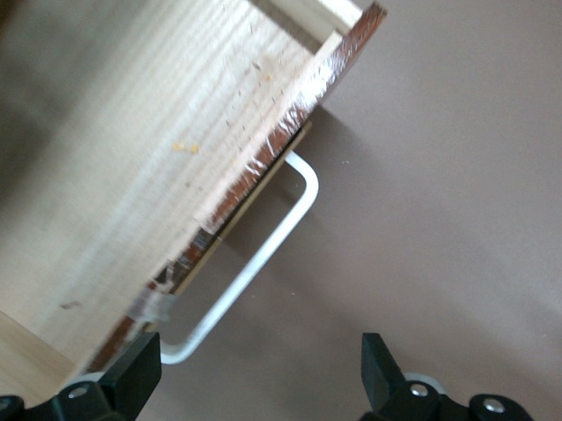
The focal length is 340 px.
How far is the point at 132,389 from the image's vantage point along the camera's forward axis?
12.4cm

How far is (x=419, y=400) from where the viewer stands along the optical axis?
9.8 centimetres

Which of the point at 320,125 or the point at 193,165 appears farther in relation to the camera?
the point at 320,125

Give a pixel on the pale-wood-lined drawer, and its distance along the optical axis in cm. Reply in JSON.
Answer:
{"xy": [130, 148], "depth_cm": 24.8}

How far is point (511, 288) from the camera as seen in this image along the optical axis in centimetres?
35.5

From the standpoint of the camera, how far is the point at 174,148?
0.246 m

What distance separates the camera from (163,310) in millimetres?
202

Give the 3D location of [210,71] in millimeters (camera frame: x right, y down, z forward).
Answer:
(-49, -96, 238)

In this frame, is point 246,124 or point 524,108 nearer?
point 246,124

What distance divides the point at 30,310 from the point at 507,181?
448 millimetres

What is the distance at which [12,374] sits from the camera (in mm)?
254

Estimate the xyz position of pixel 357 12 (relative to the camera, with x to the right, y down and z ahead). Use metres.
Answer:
(0.039, -0.101, 0.173)

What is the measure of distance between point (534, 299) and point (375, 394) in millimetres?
328

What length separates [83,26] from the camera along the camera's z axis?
0.783ft

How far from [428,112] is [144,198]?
280mm

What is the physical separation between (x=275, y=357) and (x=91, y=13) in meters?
0.358

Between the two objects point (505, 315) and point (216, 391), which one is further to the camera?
point (216, 391)

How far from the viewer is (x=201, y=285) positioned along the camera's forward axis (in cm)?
38.0
